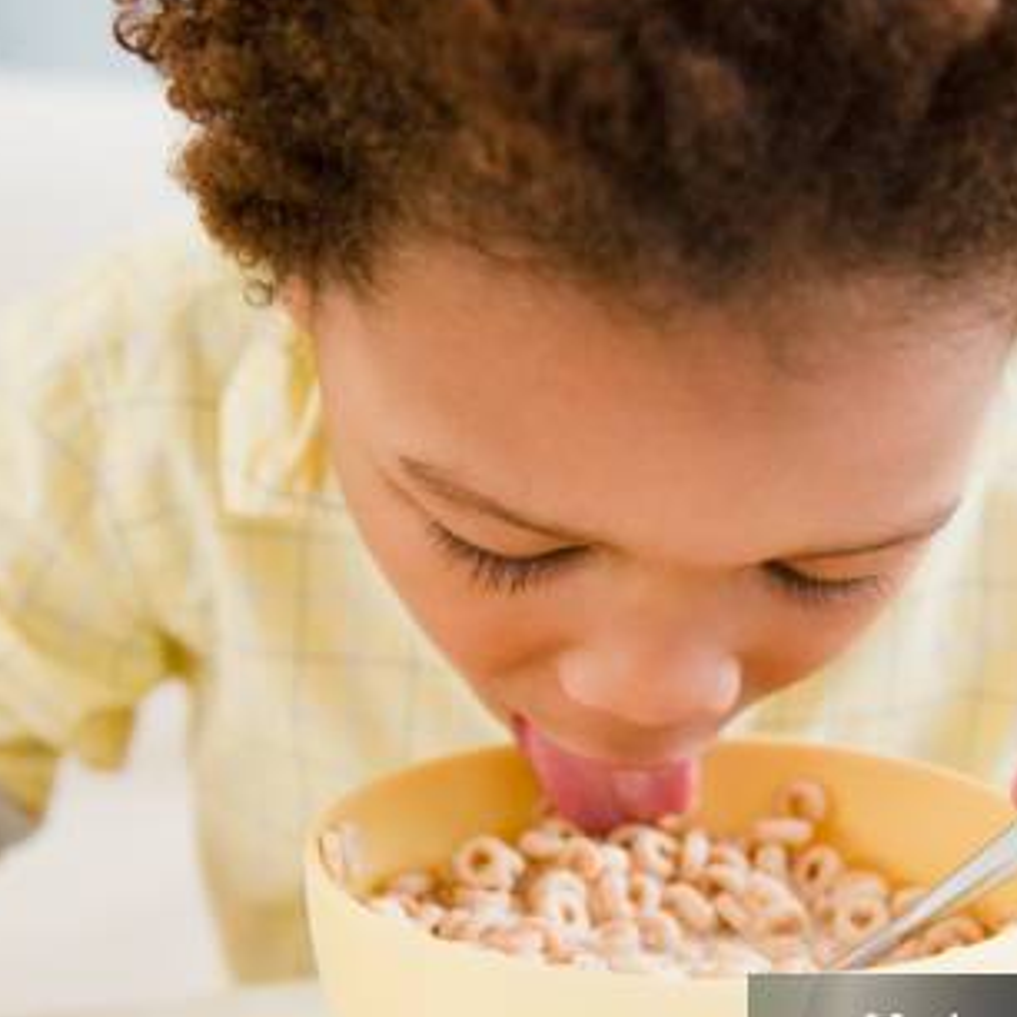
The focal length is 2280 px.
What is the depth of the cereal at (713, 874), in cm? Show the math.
Opposite edges: (421, 925), (983, 908)
Physical span ~ 16.8 cm
Apparent span = sqrt((983 - 421)**2 + (925 - 908)**2) = 562 px
Depth = focal length * physical span / apparent span = 2280 * 16.8 / 562 = 68.2 cm
